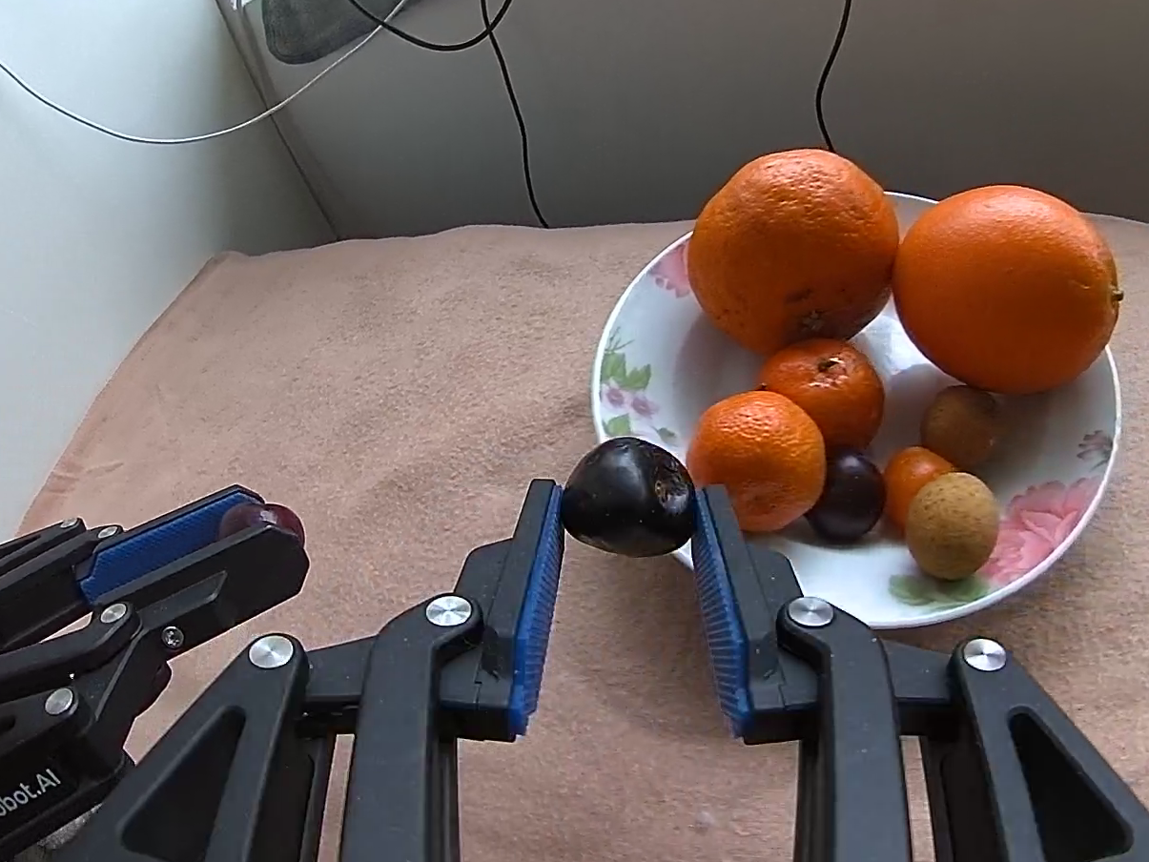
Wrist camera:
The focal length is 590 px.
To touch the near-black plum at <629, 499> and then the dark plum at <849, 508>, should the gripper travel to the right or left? Right.
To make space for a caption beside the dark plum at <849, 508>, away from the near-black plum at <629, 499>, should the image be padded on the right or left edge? Right.
